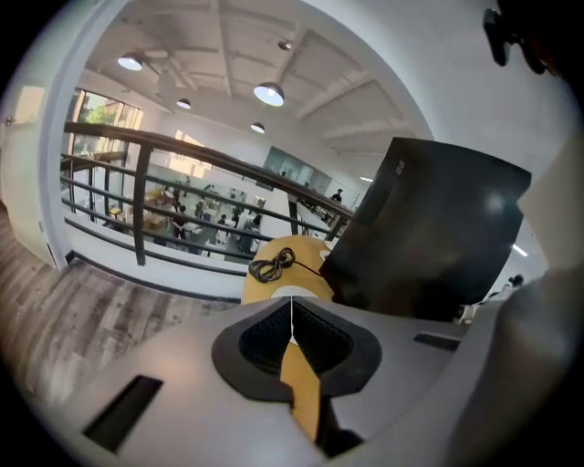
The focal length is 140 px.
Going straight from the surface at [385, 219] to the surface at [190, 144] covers 83 cm.
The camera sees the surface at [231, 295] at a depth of 93 cm.
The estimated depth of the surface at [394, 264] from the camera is 24 cm.
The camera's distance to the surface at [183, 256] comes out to 85 cm.
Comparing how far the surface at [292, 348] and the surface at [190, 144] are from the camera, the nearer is the surface at [292, 348].
